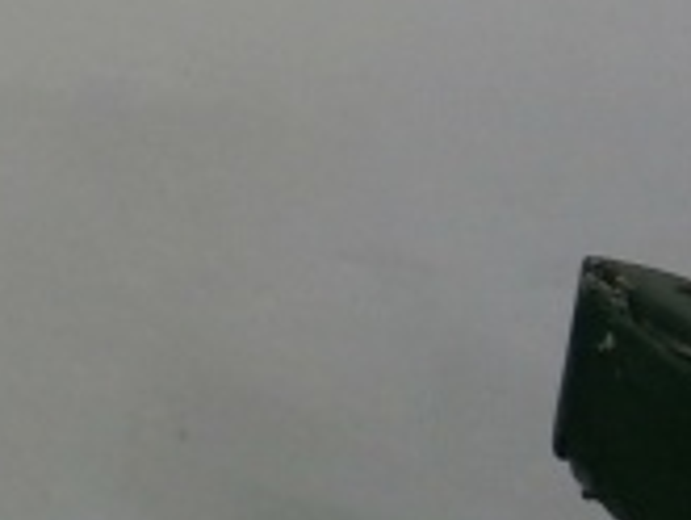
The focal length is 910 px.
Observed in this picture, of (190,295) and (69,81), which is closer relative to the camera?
(190,295)

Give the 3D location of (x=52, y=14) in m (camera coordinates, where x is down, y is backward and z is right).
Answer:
(-0.053, -0.188, -0.063)

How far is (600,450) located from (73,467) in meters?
0.08

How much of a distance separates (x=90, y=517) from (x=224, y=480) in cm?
2.1

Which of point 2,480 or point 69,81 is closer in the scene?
point 2,480

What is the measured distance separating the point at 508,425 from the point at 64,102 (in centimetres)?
10.1

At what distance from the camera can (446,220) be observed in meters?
0.17

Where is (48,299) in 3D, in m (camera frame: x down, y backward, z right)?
(0.007, -0.150, -0.051)

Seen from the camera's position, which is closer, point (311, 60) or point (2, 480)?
point (2, 480)

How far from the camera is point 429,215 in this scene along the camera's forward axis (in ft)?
0.57

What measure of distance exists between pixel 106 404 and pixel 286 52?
86mm

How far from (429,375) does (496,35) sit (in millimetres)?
82

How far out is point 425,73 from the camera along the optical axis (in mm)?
192

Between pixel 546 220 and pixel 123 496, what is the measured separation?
0.296 ft

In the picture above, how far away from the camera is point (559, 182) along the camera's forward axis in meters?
0.18

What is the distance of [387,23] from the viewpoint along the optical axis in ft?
0.65

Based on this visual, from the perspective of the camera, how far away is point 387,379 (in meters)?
0.15

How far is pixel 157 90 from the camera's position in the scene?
0.591 ft

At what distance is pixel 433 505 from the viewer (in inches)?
5.63

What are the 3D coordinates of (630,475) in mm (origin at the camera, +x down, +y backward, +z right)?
(20, -94, 26)

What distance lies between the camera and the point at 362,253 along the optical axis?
0.17 m

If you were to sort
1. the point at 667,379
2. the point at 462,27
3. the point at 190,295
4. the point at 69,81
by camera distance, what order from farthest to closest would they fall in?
1. the point at 462,27
2. the point at 69,81
3. the point at 190,295
4. the point at 667,379

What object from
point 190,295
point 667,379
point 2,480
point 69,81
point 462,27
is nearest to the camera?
point 667,379
